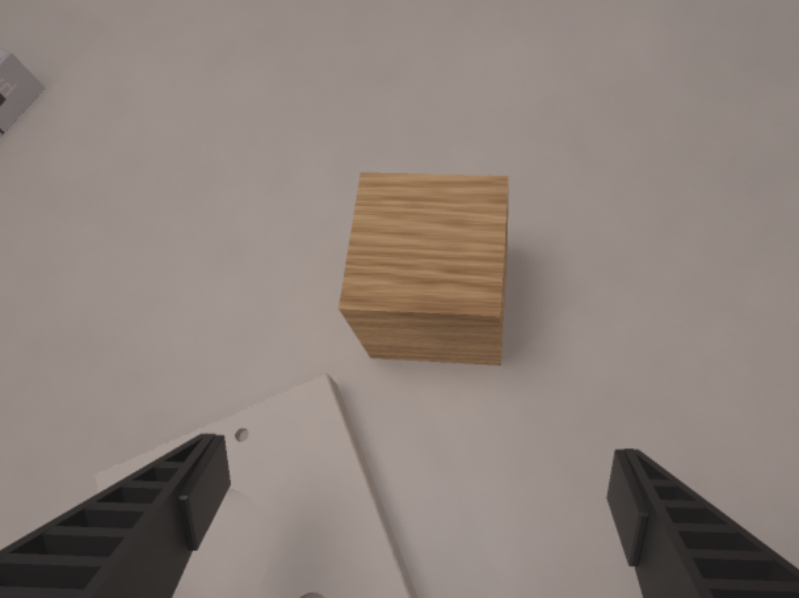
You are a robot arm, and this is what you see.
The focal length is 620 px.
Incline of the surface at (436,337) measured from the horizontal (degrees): 90
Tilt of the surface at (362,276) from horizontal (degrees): 0
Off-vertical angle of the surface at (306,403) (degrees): 90
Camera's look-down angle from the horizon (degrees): 65
